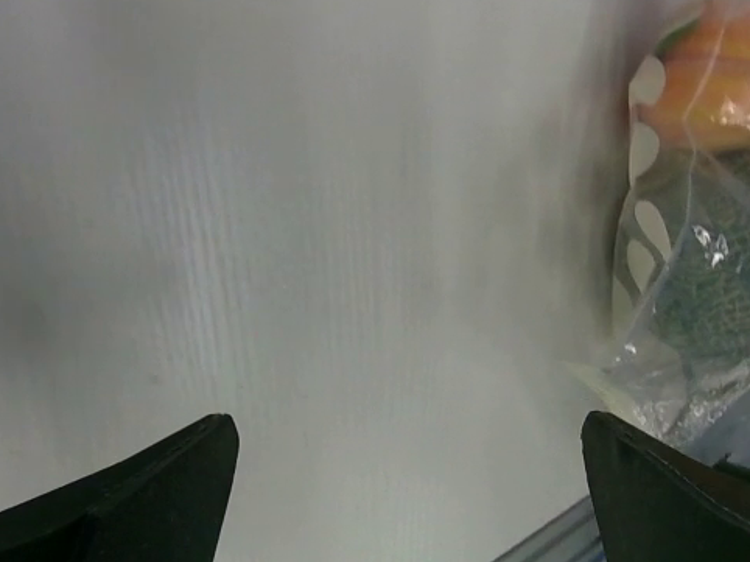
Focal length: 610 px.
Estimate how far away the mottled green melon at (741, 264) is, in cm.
32.3
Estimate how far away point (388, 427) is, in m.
0.271
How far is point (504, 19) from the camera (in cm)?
25.6
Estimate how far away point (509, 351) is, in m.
0.320
